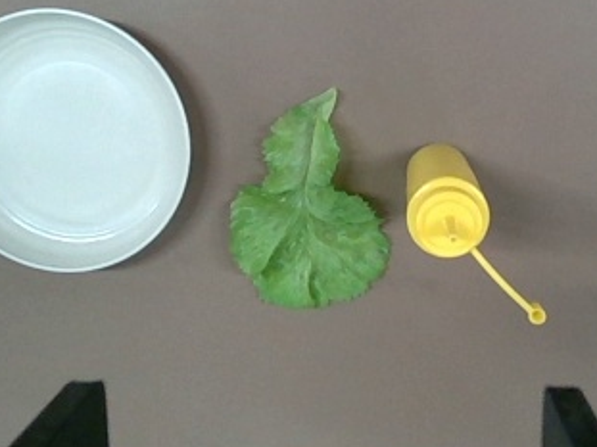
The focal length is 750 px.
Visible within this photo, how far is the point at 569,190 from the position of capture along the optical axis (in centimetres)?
54.6

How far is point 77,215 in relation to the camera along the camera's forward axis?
0.602m

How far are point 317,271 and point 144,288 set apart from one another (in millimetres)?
142

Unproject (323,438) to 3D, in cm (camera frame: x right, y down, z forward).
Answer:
(2.2, 17.4, 63.1)

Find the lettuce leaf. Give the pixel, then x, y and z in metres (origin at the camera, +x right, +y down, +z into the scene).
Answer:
(311, 217), at (0.011, -0.005, 0.564)

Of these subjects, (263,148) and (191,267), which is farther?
(191,267)

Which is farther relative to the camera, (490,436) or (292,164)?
(490,436)

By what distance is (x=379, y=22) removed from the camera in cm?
53.3

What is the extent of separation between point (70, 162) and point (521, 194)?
1.138 ft

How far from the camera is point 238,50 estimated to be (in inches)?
21.82

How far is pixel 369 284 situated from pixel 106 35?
0.271 m

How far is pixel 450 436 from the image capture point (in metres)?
0.614

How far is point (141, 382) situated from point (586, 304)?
36.3 centimetres

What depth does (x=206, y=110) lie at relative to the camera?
1.871ft

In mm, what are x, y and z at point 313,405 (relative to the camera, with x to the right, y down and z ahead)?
(14, 146, 624)

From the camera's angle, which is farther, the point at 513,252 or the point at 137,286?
the point at 137,286

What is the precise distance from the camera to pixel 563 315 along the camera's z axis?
57.3 centimetres

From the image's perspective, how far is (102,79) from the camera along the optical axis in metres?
0.570
